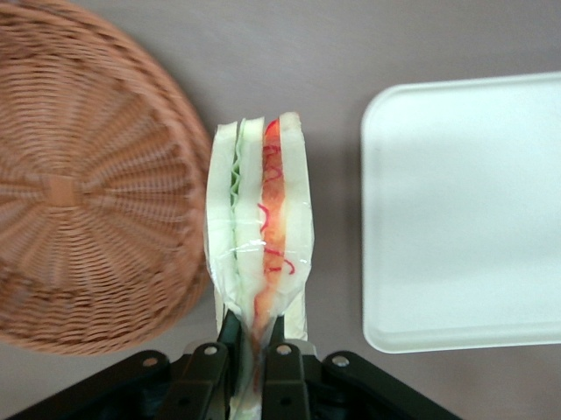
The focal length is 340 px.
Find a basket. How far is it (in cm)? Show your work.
Pixel: (80, 176)
Endpoints: (105, 21), (105, 352)
Size in pixels = 352 - 21 = 331 px
Physical size ≈ 26.9 cm
Depth = focal length * physical size / size in pixels = 340 * 26.9 / 331 = 27.6 cm
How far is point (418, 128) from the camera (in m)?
0.295
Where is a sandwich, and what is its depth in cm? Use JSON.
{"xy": [259, 227], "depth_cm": 14.7}
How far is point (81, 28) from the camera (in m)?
0.220
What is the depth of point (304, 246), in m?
0.146
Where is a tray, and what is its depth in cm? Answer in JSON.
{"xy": [464, 209], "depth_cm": 31.7}
